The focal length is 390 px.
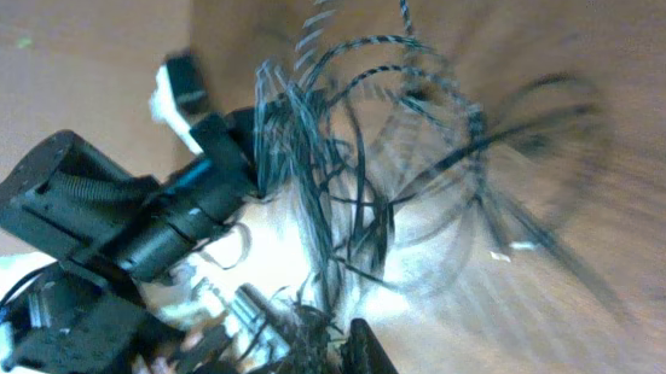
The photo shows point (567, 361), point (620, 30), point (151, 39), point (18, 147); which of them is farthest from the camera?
point (151, 39)

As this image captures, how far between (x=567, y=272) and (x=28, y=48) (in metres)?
0.841

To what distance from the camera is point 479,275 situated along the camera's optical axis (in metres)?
0.363

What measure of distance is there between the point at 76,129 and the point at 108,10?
0.750ft

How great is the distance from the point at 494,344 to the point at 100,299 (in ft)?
1.067

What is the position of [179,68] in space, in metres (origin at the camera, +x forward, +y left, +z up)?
(0.306, 0.118, 0.092)

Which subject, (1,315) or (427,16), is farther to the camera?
(427,16)

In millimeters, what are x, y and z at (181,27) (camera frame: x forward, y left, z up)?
(804, 306, 325)

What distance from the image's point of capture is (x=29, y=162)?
0.864 ft

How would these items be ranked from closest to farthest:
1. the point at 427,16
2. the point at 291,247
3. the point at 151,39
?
the point at 427,16, the point at 291,247, the point at 151,39

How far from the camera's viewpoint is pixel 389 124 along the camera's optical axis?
441 millimetres

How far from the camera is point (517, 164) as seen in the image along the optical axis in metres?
0.334

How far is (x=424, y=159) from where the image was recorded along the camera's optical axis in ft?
1.335

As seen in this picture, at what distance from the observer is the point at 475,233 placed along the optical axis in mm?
365

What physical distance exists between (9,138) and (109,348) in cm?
60.8

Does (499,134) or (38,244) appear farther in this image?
(499,134)

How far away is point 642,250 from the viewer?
270 millimetres

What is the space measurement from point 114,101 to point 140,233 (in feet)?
1.985

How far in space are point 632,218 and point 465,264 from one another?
14.2cm

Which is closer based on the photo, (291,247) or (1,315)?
(1,315)

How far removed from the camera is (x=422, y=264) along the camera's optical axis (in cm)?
41.2

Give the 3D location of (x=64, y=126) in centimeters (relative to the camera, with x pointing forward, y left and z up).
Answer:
(73.7, 49.9, 11.3)

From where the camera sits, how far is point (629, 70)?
0.899ft
